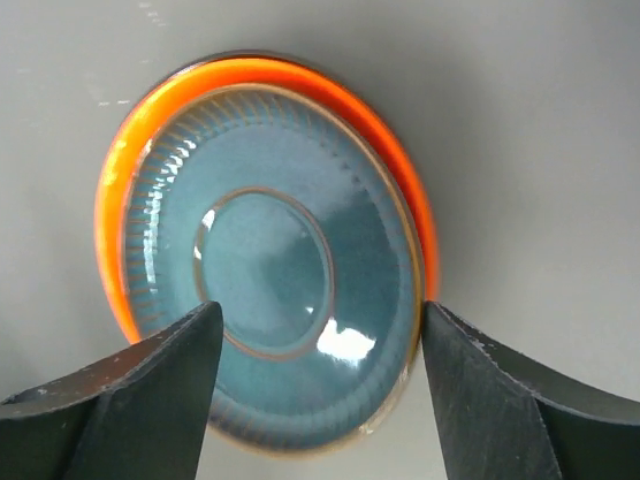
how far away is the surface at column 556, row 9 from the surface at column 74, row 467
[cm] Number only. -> 18.7
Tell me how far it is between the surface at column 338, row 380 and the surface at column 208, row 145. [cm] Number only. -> 10.9
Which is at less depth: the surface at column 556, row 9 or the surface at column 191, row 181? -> surface at column 556, row 9
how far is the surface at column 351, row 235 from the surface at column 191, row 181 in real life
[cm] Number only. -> 7.4
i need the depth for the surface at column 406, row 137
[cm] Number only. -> 18.1
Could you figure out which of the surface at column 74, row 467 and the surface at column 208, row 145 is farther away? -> surface at column 208, row 145
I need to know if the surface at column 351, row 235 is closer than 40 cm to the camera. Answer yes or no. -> Yes
